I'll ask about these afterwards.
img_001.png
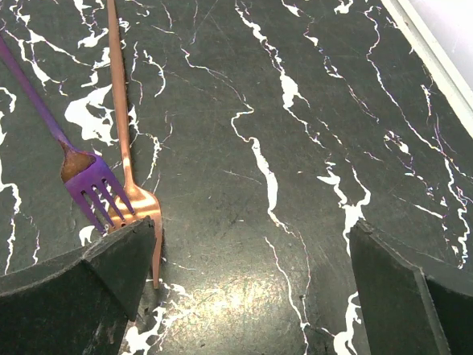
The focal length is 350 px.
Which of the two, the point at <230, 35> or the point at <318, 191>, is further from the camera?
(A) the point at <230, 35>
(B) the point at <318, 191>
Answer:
A
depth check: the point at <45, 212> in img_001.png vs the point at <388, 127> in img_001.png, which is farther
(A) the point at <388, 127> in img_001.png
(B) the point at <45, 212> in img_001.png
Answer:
A
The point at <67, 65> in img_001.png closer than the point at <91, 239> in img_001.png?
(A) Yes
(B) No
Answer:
B
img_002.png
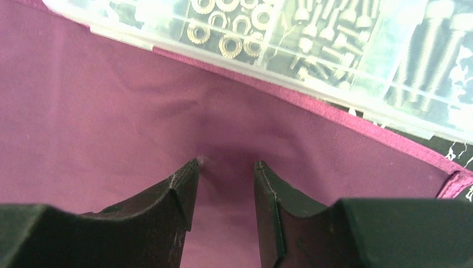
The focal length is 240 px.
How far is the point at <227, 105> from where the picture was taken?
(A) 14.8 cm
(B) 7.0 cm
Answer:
A
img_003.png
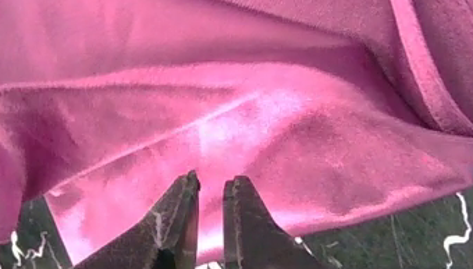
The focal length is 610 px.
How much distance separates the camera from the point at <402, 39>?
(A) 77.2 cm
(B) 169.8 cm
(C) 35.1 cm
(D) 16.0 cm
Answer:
D
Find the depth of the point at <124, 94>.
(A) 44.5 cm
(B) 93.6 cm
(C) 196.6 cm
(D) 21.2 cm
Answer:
D
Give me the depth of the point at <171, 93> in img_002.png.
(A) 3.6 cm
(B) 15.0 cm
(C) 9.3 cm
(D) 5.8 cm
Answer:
B
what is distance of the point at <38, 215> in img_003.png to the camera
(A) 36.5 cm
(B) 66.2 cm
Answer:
A
